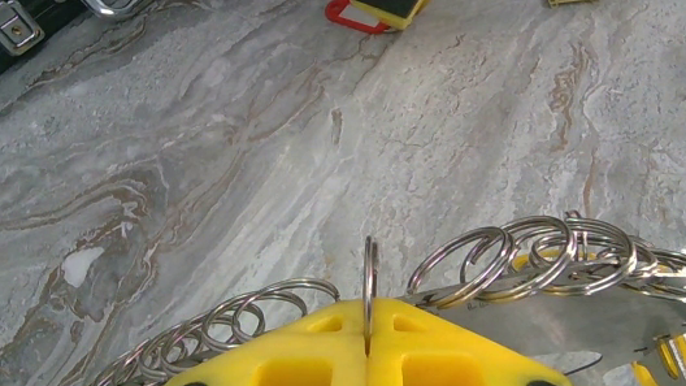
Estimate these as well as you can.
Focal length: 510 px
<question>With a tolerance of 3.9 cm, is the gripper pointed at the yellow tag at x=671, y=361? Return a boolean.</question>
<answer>False</answer>
